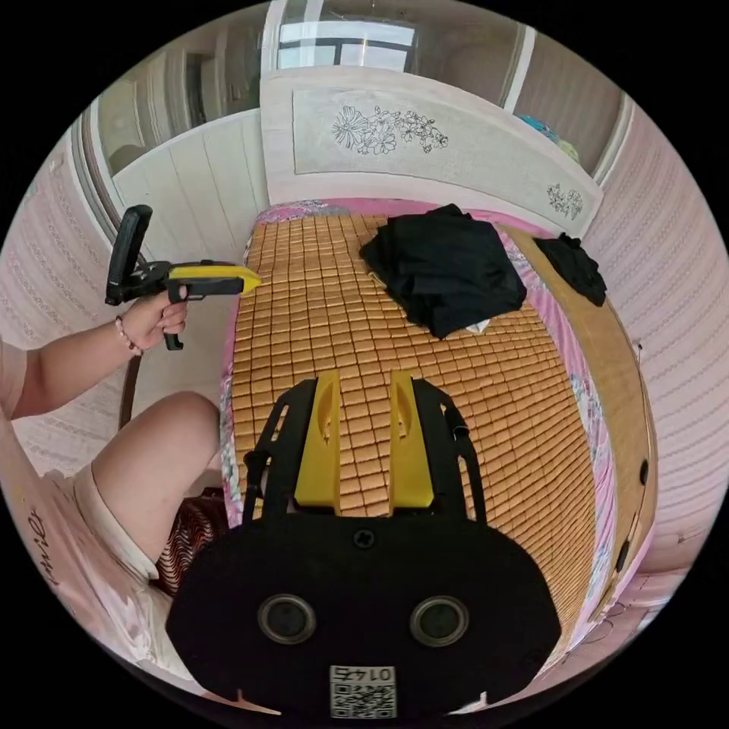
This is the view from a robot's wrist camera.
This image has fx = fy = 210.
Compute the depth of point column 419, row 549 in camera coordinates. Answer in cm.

4.1 cm.

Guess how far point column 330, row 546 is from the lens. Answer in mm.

42 mm.

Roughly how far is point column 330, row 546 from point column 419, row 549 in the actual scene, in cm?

2.2 cm.

